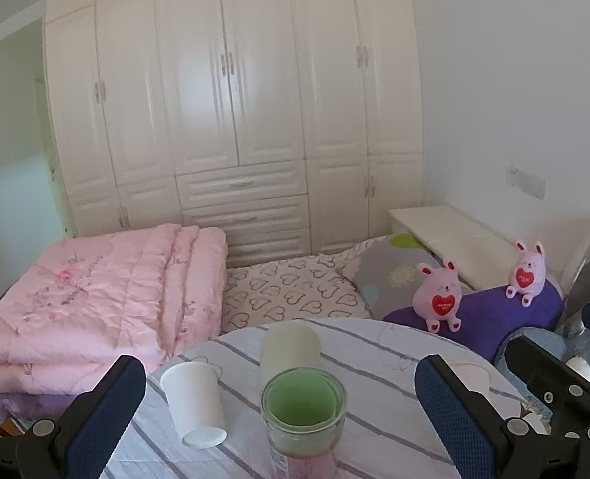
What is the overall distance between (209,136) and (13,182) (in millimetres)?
2019

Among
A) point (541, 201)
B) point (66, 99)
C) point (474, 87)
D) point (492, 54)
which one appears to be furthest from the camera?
point (66, 99)

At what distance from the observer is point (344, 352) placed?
0.44m

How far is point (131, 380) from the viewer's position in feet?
0.30

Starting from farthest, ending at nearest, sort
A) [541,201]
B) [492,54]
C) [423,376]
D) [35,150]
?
1. [35,150]
2. [492,54]
3. [541,201]
4. [423,376]

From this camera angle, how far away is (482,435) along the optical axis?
6.2 centimetres

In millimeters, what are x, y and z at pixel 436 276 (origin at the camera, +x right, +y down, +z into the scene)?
(310, 76, 663)

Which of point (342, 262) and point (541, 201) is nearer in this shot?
point (541, 201)

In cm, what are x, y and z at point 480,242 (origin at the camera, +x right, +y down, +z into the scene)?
(83.0, 0.1, 129.1)

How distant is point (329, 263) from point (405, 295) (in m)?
0.55

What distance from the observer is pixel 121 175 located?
1.78m

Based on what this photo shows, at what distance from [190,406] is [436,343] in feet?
1.15

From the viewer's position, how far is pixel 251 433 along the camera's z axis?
12.62 inches

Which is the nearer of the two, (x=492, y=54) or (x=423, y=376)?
(x=423, y=376)

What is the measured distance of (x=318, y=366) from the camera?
14.39 inches

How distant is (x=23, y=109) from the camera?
2.11m

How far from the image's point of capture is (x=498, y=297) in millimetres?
724

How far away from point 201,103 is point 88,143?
756 mm

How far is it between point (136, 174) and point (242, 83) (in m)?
0.83

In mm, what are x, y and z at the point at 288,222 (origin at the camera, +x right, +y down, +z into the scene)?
(-43, -108, 2040)

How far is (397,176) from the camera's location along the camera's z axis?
202.6 cm

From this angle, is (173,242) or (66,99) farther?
(66,99)

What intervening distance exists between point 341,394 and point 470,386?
165 millimetres
